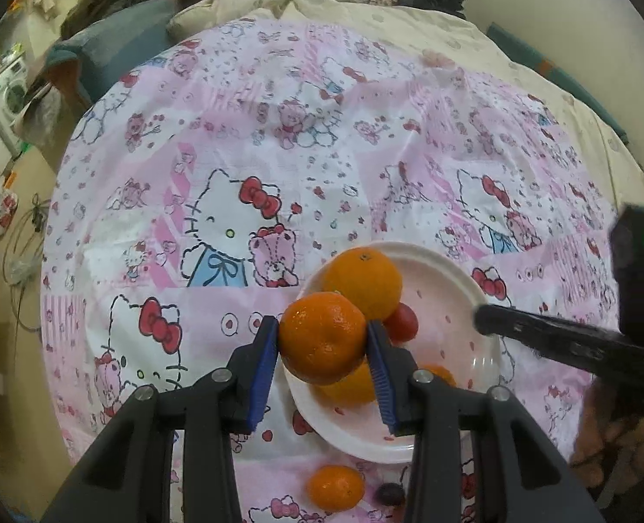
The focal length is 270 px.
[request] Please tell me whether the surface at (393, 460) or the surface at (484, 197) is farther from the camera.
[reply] the surface at (484, 197)
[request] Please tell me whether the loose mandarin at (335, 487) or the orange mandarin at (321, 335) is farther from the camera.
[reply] the loose mandarin
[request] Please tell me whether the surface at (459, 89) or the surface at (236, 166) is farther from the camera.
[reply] the surface at (459, 89)
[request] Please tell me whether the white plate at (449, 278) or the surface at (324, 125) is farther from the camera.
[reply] the surface at (324, 125)
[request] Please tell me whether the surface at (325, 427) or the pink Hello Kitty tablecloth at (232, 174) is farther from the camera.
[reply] the pink Hello Kitty tablecloth at (232, 174)
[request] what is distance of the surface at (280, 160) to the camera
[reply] 29.2 cm
